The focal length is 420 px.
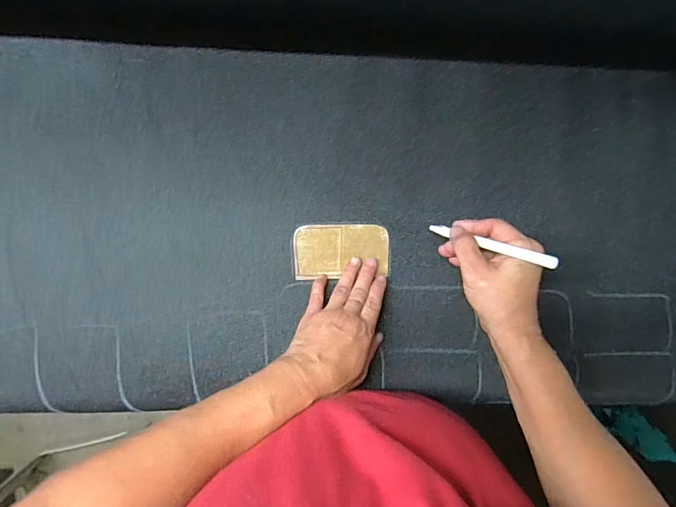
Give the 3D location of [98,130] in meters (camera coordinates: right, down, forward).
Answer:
(-0.251, -0.129, 0.451)

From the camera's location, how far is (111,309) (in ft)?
1.453

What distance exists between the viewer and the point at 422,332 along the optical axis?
0.453m

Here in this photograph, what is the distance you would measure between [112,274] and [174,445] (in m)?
0.217

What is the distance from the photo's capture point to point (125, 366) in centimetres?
43.9

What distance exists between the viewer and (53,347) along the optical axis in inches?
17.18

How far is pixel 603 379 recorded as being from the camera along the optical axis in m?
0.463

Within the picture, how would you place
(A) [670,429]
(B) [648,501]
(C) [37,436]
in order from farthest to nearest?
1. (A) [670,429]
2. (C) [37,436]
3. (B) [648,501]

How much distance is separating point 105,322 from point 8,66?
28.3cm

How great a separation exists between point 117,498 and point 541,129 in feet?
1.680

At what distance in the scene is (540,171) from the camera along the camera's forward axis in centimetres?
47.1

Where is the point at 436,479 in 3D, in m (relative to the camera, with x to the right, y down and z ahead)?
(0.060, 0.136, 0.254)

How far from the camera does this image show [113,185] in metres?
0.449

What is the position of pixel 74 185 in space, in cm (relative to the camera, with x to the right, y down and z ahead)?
(-27.4, -7.1, 44.8)

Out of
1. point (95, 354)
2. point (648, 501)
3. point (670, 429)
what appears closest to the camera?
point (648, 501)

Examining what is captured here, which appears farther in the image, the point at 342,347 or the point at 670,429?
the point at 670,429

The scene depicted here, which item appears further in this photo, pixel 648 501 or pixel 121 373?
pixel 121 373

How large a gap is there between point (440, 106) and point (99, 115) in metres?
0.364

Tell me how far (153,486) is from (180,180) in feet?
0.954

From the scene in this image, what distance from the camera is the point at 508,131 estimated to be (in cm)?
47.2

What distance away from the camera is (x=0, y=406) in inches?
17.34

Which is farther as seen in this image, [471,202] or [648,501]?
[471,202]

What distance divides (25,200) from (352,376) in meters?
0.377
